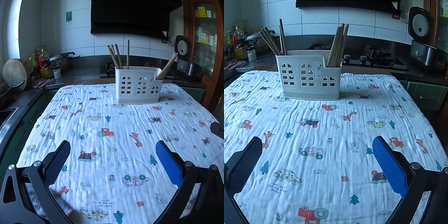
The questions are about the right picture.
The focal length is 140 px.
1. The white utensil holder located at 309,76 width in metres? No need to be exact. Answer in a sentence.
Side to side, the width of the white utensil holder located at 309,76 is about 0.18 m.
2. Report the depth value at the white utensil holder located at 309,76. (in metres) No need to be exact. Answer in a sentence.
In camera coordinates, the white utensil holder located at 309,76 has a depth of 0.39 m.
